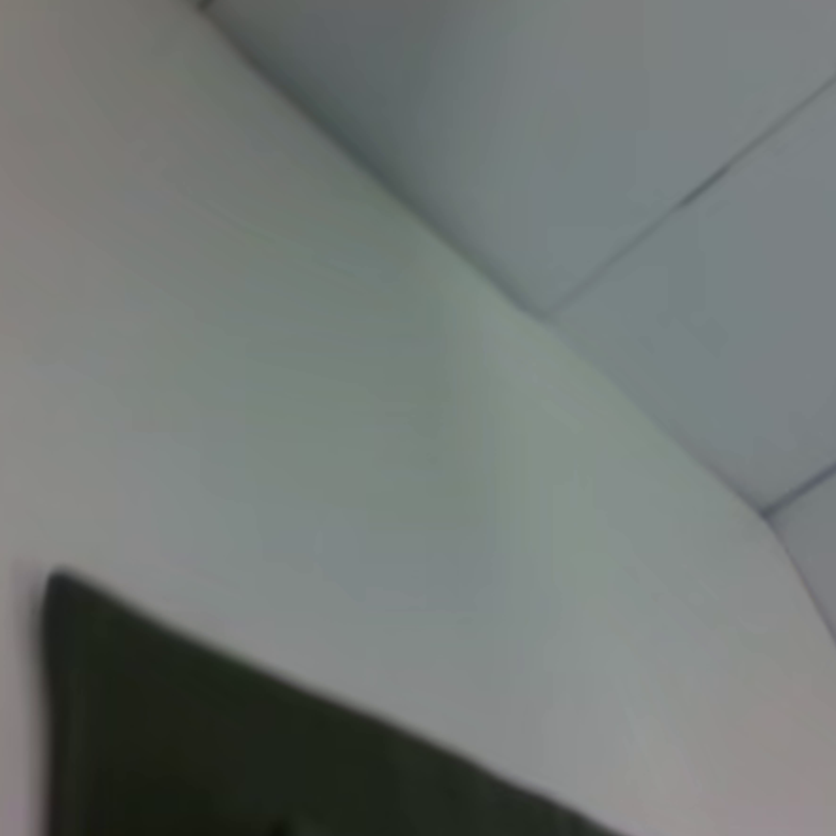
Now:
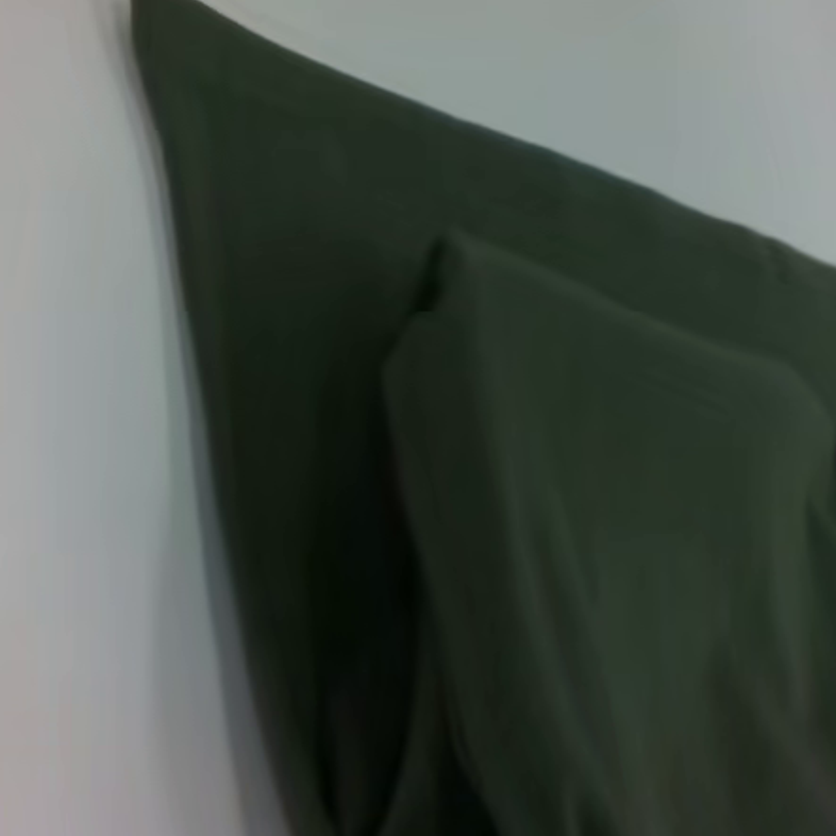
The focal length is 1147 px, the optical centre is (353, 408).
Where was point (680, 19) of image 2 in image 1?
[499, 593]
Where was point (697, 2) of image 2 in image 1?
[514, 578]
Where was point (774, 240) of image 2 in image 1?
[574, 814]
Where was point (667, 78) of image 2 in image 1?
[486, 649]
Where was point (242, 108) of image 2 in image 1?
[126, 686]
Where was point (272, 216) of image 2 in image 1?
[139, 793]
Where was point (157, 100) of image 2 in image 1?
[54, 680]
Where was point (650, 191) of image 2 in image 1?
[468, 763]
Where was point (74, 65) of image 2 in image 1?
out of view
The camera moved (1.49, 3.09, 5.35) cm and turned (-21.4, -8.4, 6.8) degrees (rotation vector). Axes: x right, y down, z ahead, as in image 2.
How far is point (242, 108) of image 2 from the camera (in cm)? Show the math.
Match in image 1: (126, 686)
Lens distortion: small
Without the rotation = (126, 686) rotated by (21.4, 8.4, -6.8) degrees = (309, 265)
Disparity in y = 265 - 108 = 157 px
Pixels from centre = 265 - 408 = -143 px
Depth = (focal length * move down - pixels from centre * move ahead) / disparity = (1147 * 3.09 - (-143) * 5.35) / 157 = (3544.23 - (-765.05)) / 157 = 4309.28 / 157 = 27.4 cm
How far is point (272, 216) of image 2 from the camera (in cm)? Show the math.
Match in image 1: (139, 793)
Lens distortion: small
Without the rotation = (139, 793) rotated by (21.4, 8.4, -6.8) degrees = (337, 360)
Disparity in y = 360 - 216 = 144 px
Pixels from centre = 360 - 408 = -48 px
Depth = (focal length * move down - pixels from centre * move ahead) / disparity = (1147 * 3.09 - (-48) * 5.35) / 144 = (3544.23 - (-256.8)) / 144 = 3801.03 / 144 = 26.4 cm
